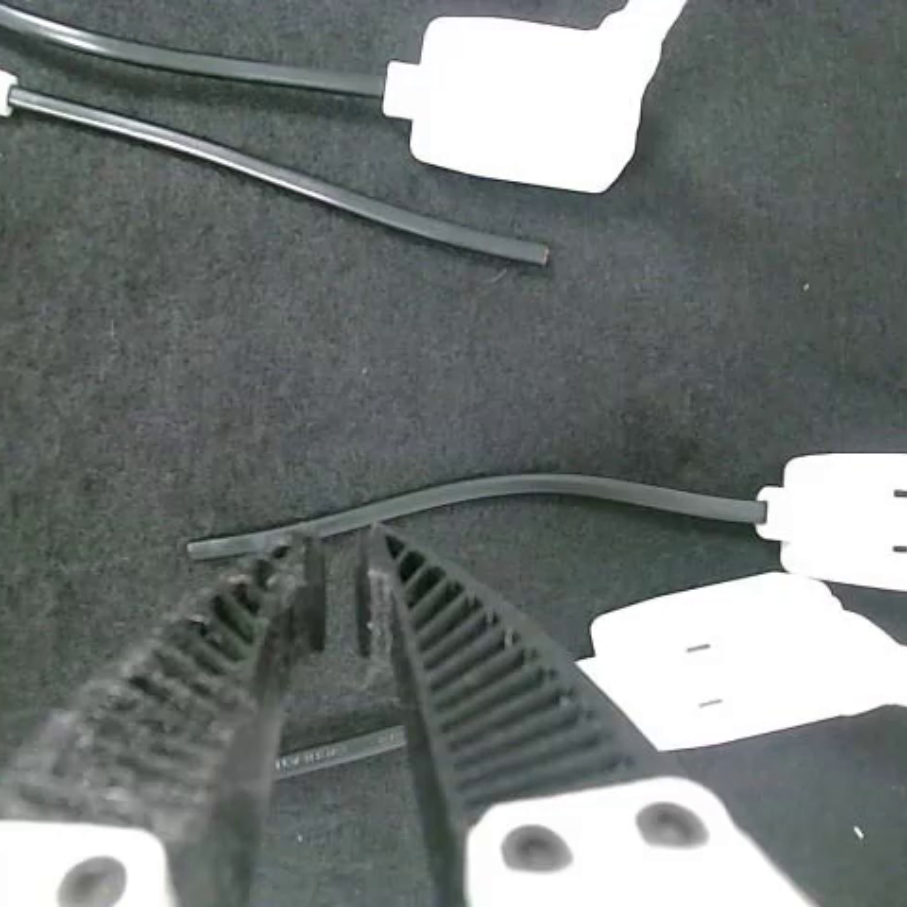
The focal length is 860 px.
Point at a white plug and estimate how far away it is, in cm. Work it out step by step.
Position in the image: (507, 99)
Edges: (384, 96), (643, 96)
Apparent span = 643 − 384 = 259 px
Real span ≈ 5.7 cm
Distance from the camera = focal length × real span / apparent span = 860 × 5.7 / 259 = 18.9 cm
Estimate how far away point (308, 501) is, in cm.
19.7
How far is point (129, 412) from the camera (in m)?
0.199
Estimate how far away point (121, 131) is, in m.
0.203
